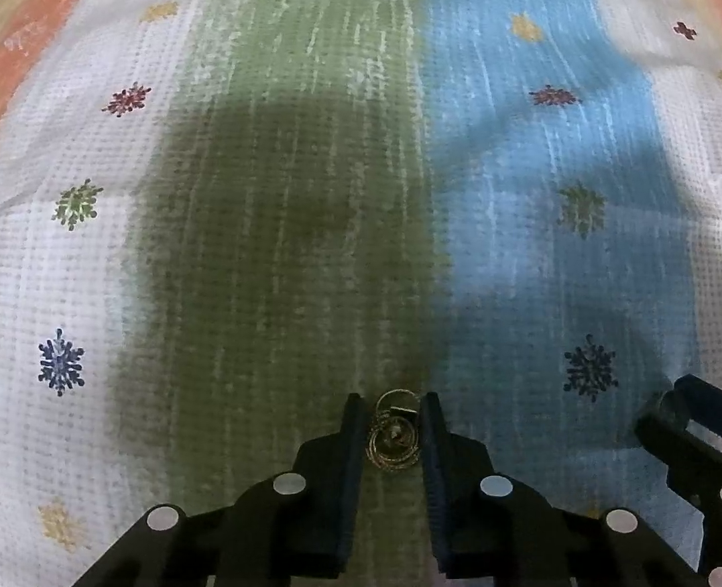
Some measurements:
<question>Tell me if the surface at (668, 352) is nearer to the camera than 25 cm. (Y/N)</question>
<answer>Y.</answer>
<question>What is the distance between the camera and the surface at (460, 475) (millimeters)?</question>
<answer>It's roughly 78 mm from the lens.</answer>
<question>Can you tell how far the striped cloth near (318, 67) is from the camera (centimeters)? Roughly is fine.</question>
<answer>About 15 cm.</answer>
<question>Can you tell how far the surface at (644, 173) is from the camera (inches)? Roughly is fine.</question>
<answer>About 6 in from the camera.</answer>
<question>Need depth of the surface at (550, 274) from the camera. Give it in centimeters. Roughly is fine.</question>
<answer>The camera is 13 cm from the surface at (550, 274).</answer>
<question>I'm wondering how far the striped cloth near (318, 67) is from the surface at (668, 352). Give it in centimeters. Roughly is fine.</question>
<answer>Roughly 18 cm.</answer>
